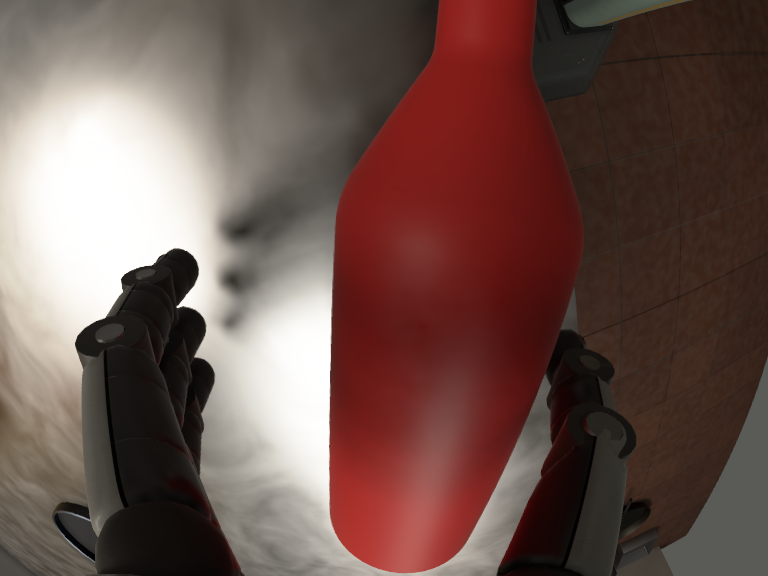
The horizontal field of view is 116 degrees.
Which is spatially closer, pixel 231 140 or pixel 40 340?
pixel 231 140

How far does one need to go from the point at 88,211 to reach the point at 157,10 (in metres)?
0.09

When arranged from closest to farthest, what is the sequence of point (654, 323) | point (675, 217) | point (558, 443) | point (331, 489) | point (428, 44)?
point (558, 443) < point (428, 44) < point (331, 489) < point (675, 217) < point (654, 323)

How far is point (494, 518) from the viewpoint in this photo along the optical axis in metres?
0.23

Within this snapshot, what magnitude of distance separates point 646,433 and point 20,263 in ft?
7.24

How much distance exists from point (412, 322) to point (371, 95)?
8.4 cm

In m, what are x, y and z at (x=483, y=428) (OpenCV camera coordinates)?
(0.026, 0.037, 0.092)

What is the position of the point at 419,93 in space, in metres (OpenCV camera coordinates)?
(0.008, -0.046, 0.081)

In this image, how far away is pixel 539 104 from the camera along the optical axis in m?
0.08

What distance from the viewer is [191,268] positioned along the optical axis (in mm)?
115

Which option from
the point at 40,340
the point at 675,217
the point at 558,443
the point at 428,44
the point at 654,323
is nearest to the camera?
the point at 558,443

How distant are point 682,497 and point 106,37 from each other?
11.316 ft

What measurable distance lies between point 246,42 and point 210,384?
12.9 centimetres

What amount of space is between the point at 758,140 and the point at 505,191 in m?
1.81

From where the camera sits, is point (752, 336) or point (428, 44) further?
point (752, 336)

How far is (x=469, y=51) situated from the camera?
75mm

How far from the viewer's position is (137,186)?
129 mm

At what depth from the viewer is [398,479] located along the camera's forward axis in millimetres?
102

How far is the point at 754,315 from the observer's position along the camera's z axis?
1.26m

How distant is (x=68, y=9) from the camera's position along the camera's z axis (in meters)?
0.09

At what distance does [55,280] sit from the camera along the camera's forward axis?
0.14 meters

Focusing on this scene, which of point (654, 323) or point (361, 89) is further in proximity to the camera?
point (654, 323)

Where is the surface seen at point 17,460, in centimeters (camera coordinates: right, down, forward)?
(-35.8, 16.9, 21.8)
